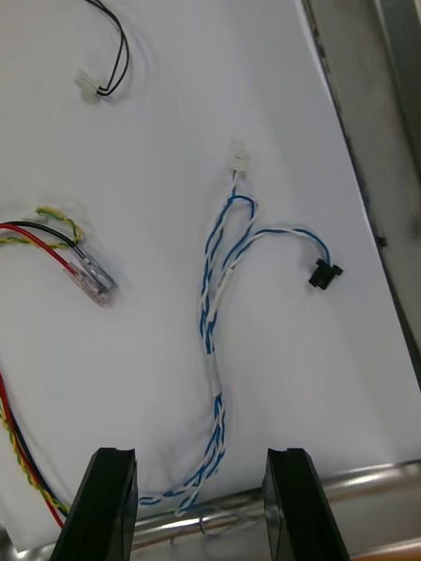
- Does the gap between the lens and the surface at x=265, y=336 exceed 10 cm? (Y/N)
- Y.
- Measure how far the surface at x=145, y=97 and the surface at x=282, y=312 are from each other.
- Approximately 9.9 cm.
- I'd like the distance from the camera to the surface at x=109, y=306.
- Approximately 15.8 cm.
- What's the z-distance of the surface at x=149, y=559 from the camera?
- Approximately 17.1 cm.
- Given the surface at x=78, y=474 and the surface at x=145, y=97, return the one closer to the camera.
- The surface at x=145, y=97.
